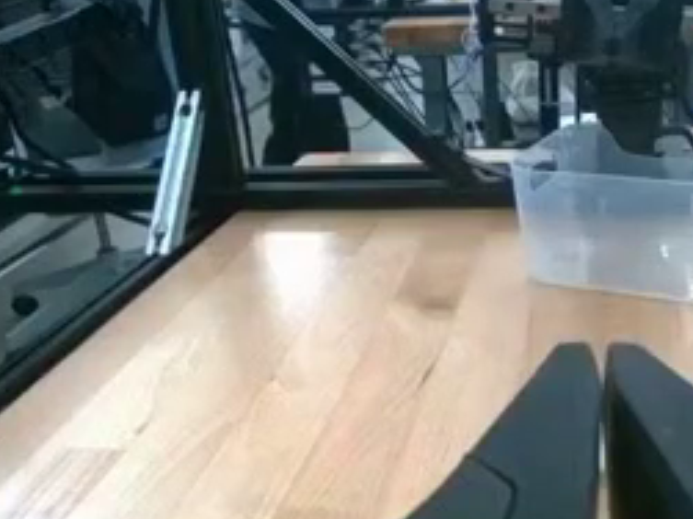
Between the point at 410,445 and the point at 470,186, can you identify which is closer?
the point at 410,445

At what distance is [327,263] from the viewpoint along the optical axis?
60.2 centimetres

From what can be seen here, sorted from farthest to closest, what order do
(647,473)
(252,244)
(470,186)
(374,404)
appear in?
(470,186)
(252,244)
(374,404)
(647,473)

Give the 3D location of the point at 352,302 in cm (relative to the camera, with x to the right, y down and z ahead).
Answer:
(0.5, 2.5, 54.2)

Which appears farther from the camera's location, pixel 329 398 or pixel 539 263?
pixel 539 263

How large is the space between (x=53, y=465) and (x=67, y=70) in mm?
856

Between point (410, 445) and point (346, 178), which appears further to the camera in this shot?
point (346, 178)

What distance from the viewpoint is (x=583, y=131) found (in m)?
0.625

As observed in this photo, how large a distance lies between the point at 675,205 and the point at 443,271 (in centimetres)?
15.0

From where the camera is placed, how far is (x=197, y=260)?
63.7 centimetres

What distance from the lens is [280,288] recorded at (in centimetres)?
57.2

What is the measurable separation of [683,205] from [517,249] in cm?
11.5

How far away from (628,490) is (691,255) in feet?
1.502

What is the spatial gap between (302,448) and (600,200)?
0.252 metres

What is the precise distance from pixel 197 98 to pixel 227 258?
7.65 inches

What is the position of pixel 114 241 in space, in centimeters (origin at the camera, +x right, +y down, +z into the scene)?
(-16.9, -1.4, 71.3)

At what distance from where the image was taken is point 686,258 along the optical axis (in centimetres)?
50.9

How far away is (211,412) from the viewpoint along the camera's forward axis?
0.449 meters

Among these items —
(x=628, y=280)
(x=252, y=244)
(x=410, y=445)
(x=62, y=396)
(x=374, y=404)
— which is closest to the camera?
(x=410, y=445)

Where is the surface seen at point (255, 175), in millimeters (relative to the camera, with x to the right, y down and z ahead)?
(-75, -74, 811)

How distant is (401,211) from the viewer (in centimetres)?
68.1

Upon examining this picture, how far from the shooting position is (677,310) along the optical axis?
0.475 metres

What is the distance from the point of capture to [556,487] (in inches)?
2.69
